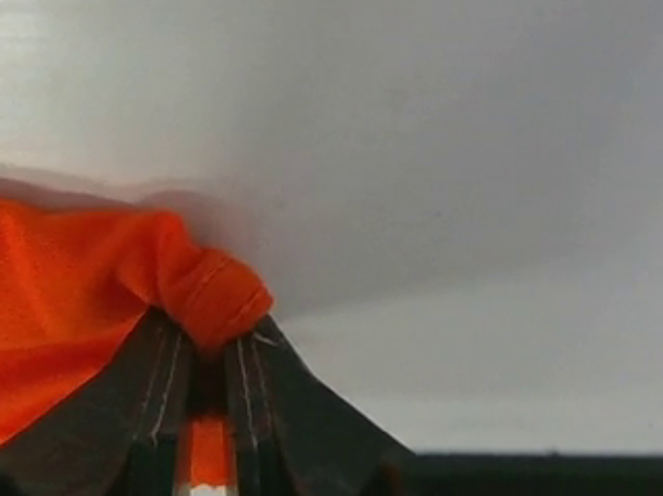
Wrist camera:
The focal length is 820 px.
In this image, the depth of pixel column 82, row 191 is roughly 13 cm.
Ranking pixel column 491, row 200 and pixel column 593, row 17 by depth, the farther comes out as pixel column 491, row 200.
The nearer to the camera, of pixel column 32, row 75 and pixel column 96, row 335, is pixel column 32, row 75.
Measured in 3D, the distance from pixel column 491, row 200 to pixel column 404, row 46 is 4 cm.
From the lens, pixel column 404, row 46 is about 12 cm away.
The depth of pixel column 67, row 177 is 12 cm.
